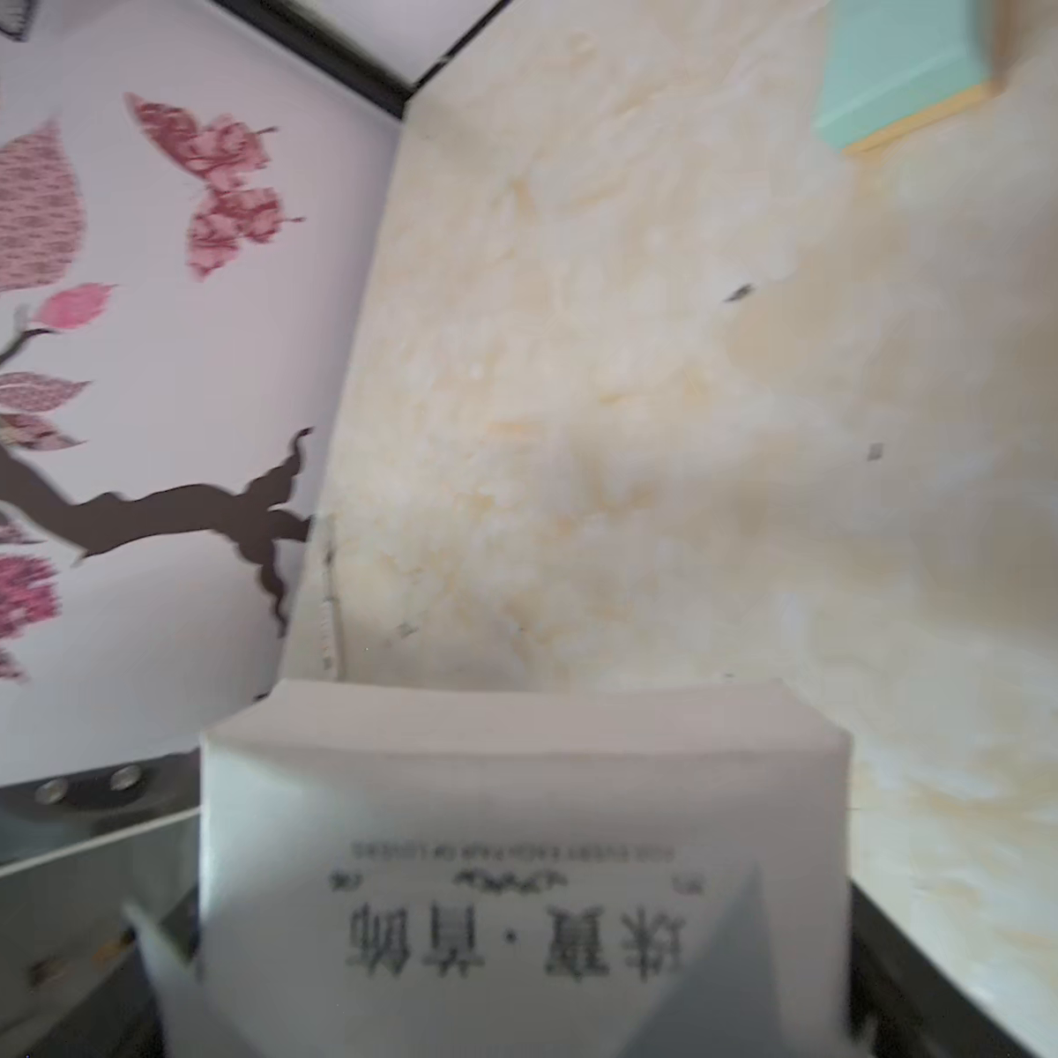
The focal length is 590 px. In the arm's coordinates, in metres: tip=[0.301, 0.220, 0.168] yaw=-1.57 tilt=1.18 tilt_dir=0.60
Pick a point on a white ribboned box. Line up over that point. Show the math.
White ribboned box: at (480, 879)
Spot straight below the gripper: (936, 822)
Error right in the image ~ 0.024 m (as if seen from straight overhead; perspective puts the point's pixel left of the landing spot)
Error up in the image ~ 0.000 m
Image right, in the arm's axes = (cos(yaw), sin(yaw)) = (cos(-1.57), sin(-1.57)) = (0.001, -1.000)
Image up, in the arm's axes = (-sin(yaw), cos(yaw)) = (1.000, 0.001)
Move = error right * image right + error up * image up = 0.024 * (0.001, -1.000) + 0.000 * (1.000, 0.001) = (0.000, -0.024) m
New position = tip + move = (0.301, 0.220) + (0.000, -0.024) = (0.301, 0.196) m
Distance to move = sqrt(0.000**2 + (-0.024)**2) = 0.024 m
Lined up to begin with (within 0.02 m)? 0.024 >= 0.02, so no
